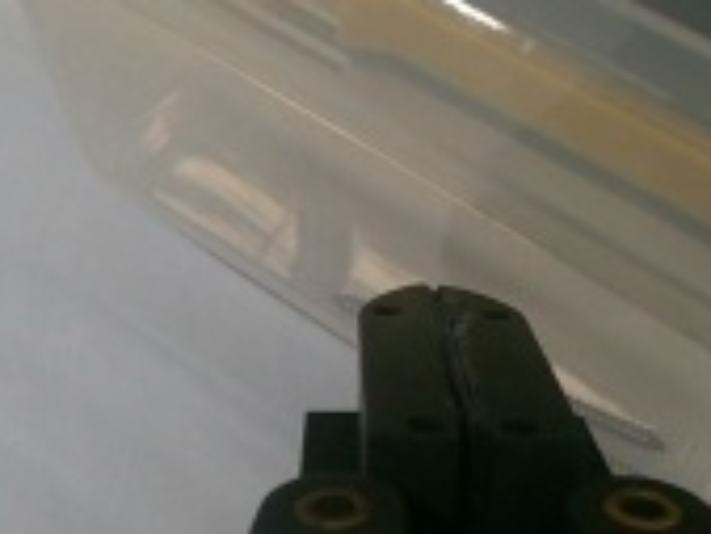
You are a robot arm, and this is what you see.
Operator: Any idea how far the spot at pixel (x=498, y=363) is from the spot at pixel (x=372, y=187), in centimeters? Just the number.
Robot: 8.5
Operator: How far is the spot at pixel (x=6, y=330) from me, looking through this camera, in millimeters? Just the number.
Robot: 168
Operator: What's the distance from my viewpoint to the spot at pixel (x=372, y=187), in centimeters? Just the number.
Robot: 17.1
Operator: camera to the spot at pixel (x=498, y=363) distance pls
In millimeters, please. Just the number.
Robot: 90
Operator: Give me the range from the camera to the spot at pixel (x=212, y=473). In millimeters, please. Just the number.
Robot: 155
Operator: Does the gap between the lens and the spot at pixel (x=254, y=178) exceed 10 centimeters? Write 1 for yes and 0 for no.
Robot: 1
